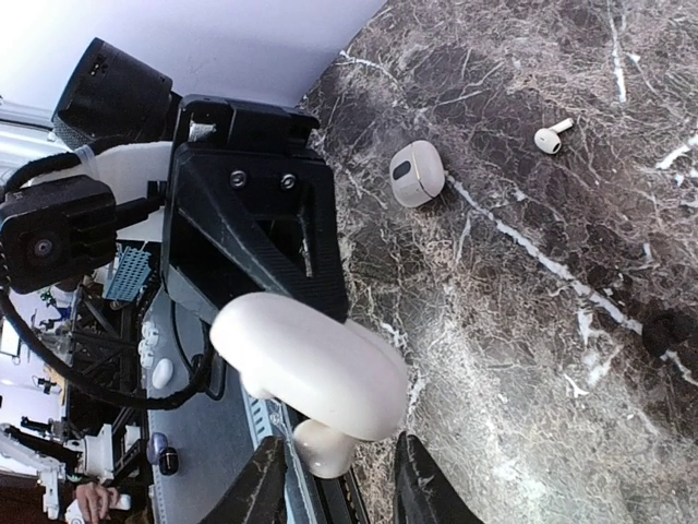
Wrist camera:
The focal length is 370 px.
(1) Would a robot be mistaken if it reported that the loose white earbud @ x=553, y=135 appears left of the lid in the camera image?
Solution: yes
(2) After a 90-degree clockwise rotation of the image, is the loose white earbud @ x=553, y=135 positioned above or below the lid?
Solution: below
